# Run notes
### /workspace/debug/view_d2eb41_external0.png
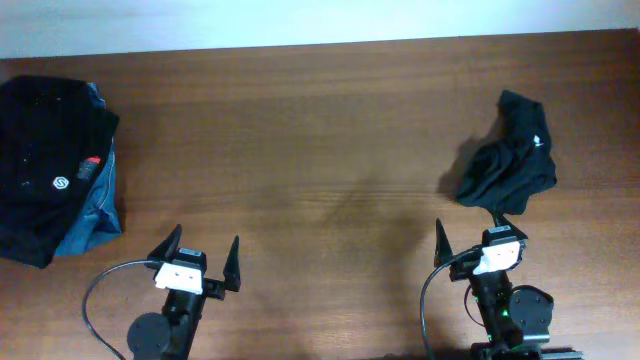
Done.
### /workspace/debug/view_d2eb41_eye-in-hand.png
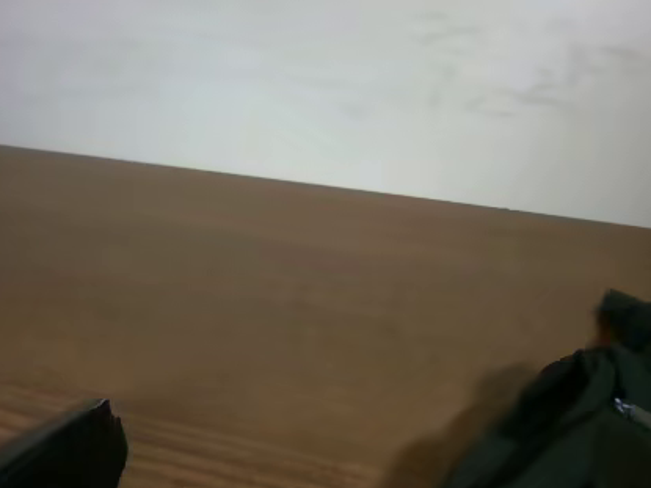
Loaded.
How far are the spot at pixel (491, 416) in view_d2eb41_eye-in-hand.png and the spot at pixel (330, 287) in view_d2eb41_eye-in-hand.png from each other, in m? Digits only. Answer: 0.173
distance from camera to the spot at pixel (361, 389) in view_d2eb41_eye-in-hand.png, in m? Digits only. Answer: 0.338
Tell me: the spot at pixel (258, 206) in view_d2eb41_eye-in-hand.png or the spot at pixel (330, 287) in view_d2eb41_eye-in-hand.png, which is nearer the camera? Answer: spot at pixel (330, 287) in view_d2eb41_eye-in-hand.png
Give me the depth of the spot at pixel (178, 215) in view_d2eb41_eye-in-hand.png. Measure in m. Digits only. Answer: 0.544
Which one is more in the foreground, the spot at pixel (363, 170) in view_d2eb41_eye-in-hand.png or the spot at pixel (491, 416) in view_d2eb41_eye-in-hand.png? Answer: spot at pixel (491, 416) in view_d2eb41_eye-in-hand.png
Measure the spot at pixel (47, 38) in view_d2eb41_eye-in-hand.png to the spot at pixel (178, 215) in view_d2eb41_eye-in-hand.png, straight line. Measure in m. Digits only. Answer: 0.283
